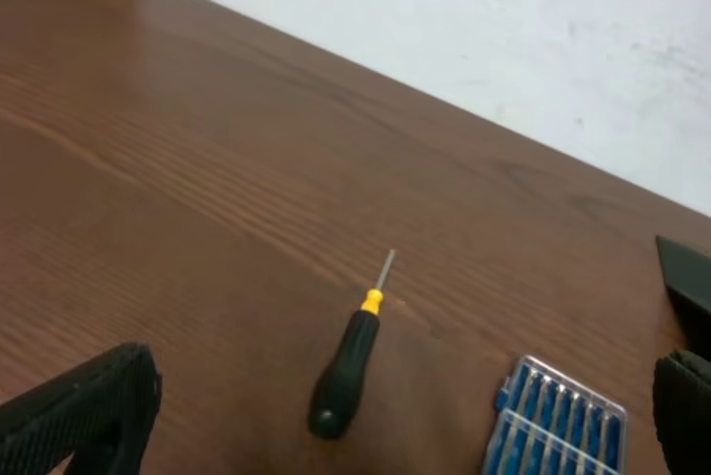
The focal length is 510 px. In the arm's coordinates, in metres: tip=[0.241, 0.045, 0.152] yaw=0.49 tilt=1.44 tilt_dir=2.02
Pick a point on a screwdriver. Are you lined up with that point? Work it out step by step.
Screwdriver: at (339, 384)
Where the gripper would land if lowered vertically: below the picture
Gap right in the picture ≈ 0.010 m
Gap up in the picture ≈ 0.099 m
Picture right, in the arm's axes = (cos(yaw), sin(yaw)) = (cos(0.49), sin(0.49)) = (0.882, 0.471)
Picture up, in the arm's axes = (-sin(yaw), cos(yaw)) = (-0.471, 0.882)
Move = gap right × picture right + gap up × picture up = 0.010 × (0.882, 0.471) + 0.099 × (-0.471, 0.882) = (-0.038, 0.092) m
New position = tip + move = (0.241, 0.045) + (-0.038, 0.092) = (0.203, 0.137) m
Length of the move = √((-0.038)² + 0.092²) = 0.100 m
Lined up (within 0.02 m)? 0.100 ≥ 0.02, so no
